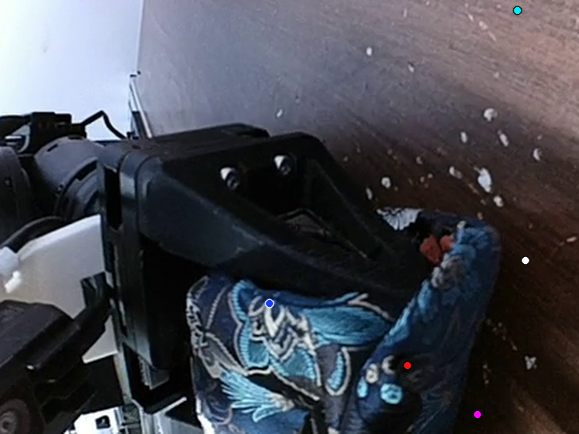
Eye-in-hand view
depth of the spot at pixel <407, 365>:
75 millimetres
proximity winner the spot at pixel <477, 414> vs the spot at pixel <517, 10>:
The spot at pixel <517, 10>
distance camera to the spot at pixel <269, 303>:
97 millimetres
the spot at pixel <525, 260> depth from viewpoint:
99 millimetres
